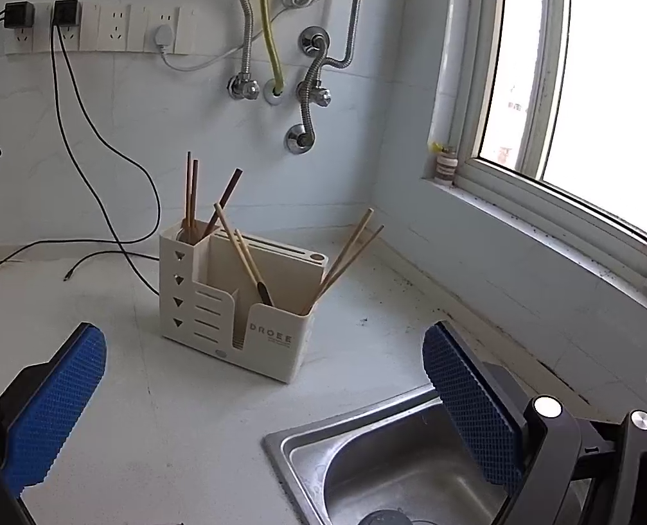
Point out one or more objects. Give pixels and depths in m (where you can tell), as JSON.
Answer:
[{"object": "window", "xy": [606, 24]}, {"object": "steel sink", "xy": [304, 453], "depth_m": 0.432}]

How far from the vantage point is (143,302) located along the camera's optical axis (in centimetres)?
60.8

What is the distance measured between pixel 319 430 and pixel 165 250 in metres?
0.300

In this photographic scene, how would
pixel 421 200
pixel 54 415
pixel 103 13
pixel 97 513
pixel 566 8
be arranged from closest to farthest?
pixel 54 415 < pixel 97 513 < pixel 103 13 < pixel 566 8 < pixel 421 200

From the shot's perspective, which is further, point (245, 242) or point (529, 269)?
point (529, 269)

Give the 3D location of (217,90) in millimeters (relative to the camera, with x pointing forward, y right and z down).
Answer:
(661, -191, -317)

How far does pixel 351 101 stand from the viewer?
0.808 meters

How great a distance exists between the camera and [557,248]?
0.570 m

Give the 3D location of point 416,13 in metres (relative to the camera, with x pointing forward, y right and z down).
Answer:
(0.724, 0.223, -0.530)

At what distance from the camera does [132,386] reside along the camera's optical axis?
44.8cm

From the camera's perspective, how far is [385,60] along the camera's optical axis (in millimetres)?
796

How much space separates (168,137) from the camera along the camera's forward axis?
0.662m

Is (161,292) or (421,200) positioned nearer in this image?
(161,292)

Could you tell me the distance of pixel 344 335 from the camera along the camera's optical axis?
644 mm

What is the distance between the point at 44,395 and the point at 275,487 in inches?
14.79

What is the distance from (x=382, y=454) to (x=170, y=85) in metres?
0.700

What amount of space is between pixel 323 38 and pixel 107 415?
73.1 centimetres

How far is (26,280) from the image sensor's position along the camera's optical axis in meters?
0.563
